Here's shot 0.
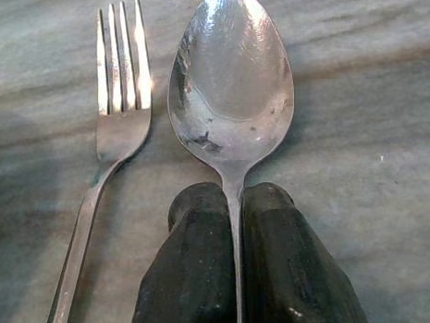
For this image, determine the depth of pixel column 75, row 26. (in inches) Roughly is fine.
Pixel column 75, row 26 sits about 8 in away.
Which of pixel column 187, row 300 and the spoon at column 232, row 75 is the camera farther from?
Looks like the spoon at column 232, row 75.
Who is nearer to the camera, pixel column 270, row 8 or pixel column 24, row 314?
Closer: pixel column 24, row 314
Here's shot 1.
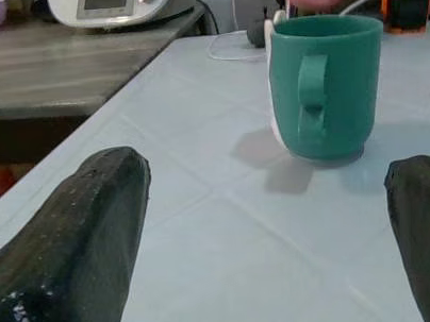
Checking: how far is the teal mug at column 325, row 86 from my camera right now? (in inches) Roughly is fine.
The depth is 10 in.
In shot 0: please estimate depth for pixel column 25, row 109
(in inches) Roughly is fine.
Its depth is about 6 in.
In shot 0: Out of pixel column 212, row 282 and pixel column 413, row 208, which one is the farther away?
My answer is pixel column 413, row 208.
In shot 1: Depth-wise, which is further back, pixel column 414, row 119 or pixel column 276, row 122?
pixel column 414, row 119
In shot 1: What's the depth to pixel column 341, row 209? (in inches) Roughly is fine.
I'd estimate 10 in.
